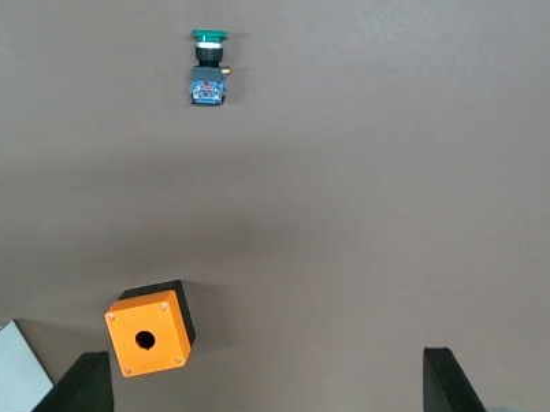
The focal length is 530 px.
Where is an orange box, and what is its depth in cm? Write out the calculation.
Pixel: (149, 322)
Edges: (140, 288), (162, 370)
Span in pixels = sqrt((162 - 140)**2 + (370 - 288)**2) = 85 px
Actual span ~ 9.6 cm
Distance = focal length * actual span / span in pixels = 530 * 9.6 / 85 = 59.9 cm
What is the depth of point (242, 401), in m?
0.661
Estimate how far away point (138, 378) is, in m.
0.654
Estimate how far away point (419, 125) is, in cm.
60.0
